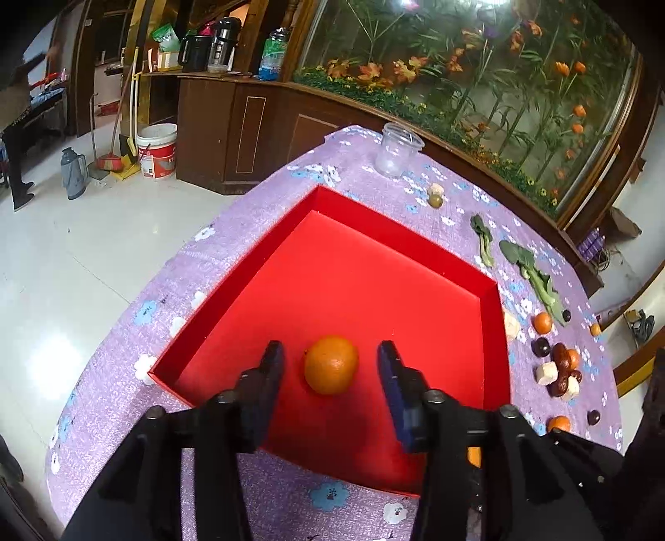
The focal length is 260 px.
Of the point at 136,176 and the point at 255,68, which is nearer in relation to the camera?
the point at 255,68

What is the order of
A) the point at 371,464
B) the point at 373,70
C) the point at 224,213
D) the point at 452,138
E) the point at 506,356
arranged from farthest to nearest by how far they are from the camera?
1. the point at 452,138
2. the point at 373,70
3. the point at 224,213
4. the point at 506,356
5. the point at 371,464

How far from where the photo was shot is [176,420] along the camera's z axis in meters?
0.068

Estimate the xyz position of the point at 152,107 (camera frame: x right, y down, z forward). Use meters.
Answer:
(-1.272, -1.221, 1.156)

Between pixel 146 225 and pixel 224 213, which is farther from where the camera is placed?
pixel 146 225

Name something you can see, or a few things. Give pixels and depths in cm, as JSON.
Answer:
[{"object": "orange", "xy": [331, 366], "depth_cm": 12.8}, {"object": "red tray", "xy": [397, 229], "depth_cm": 26.0}]

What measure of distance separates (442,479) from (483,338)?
0.229 meters

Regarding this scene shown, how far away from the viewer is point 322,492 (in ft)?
0.366

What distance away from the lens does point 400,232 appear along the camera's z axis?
0.260 meters

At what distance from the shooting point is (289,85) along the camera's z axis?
1.015 m

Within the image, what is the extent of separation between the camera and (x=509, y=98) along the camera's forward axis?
812 millimetres

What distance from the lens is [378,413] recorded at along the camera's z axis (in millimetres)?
154

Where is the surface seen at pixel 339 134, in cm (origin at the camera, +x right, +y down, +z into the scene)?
(1.7, -33.0, 51.1)

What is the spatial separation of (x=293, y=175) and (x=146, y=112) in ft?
6.010

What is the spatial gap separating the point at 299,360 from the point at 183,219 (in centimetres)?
136.2

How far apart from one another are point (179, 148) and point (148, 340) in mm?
1637

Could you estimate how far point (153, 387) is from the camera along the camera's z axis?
113mm

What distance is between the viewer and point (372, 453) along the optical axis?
13.4 cm
